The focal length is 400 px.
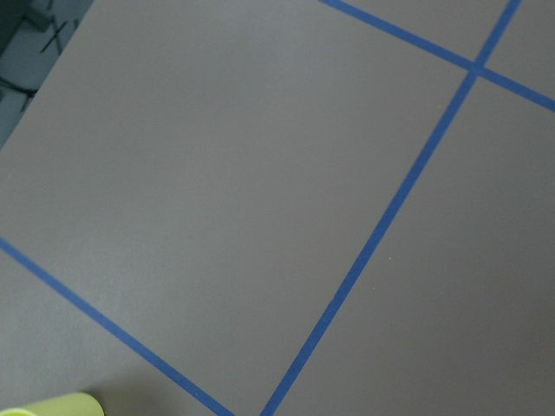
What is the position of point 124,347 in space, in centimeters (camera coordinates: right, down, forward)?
(-15.4, 13.9, 40.5)

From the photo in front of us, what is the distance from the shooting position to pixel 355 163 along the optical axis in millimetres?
385

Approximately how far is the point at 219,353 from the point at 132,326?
98mm

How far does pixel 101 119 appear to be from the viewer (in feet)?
1.510

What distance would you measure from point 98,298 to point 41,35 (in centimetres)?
118.9

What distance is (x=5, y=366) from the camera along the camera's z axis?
430 millimetres

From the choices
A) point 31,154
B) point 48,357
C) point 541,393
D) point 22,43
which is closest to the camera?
point 541,393

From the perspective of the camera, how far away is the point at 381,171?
378mm

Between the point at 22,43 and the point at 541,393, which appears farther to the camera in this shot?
the point at 22,43

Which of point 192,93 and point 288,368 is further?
point 192,93

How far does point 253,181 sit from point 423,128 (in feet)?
0.558

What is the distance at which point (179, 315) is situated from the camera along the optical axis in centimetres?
39.7

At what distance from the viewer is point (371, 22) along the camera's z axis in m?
0.406

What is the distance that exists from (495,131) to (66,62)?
481 mm

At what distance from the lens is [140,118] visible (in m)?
0.449

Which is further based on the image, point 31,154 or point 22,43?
point 22,43

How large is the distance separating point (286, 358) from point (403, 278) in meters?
0.128

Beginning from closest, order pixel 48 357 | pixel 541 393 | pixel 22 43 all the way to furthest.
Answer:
pixel 541 393 < pixel 48 357 < pixel 22 43

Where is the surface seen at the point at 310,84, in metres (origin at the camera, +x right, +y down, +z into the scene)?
(0.034, -0.128, 0.410)

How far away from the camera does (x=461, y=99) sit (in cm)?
37.2

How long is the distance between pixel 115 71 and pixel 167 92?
0.248 ft

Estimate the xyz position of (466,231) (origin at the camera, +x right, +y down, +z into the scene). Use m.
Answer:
(0.166, 0.019, 0.352)

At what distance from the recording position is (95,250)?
43.2 centimetres
